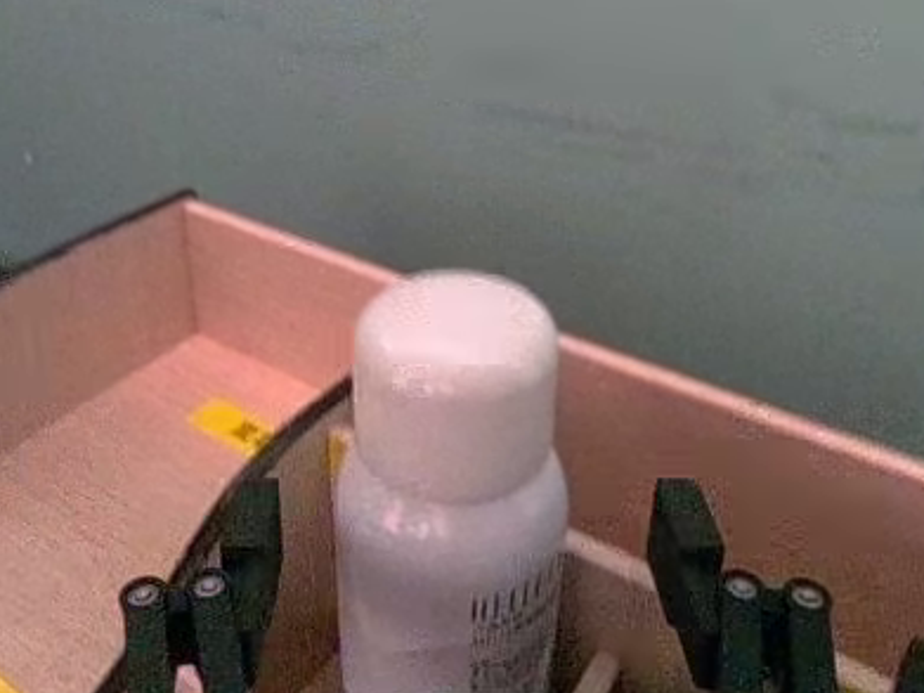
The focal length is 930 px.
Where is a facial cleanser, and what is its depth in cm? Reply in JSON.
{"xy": [450, 509], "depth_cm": 15.6}
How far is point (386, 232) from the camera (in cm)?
38.5
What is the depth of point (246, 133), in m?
0.405
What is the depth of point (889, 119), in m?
0.266
